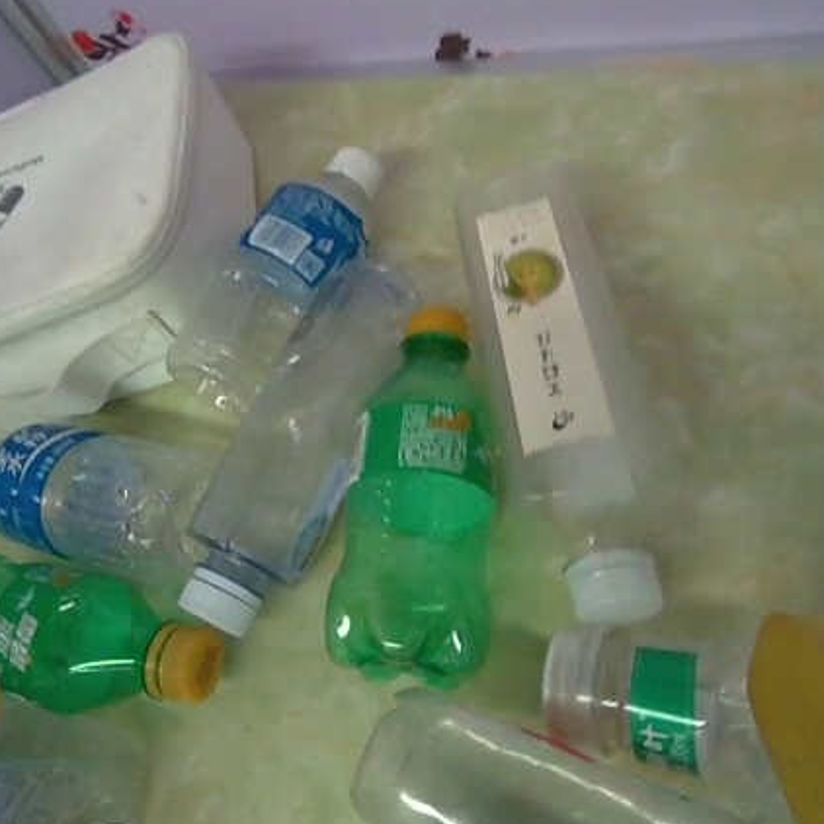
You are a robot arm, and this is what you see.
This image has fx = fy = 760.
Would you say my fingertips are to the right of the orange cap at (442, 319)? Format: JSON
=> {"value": false}
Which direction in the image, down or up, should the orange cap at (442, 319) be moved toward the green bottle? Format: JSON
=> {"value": "down"}
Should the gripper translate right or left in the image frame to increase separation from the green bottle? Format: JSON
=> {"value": "left"}
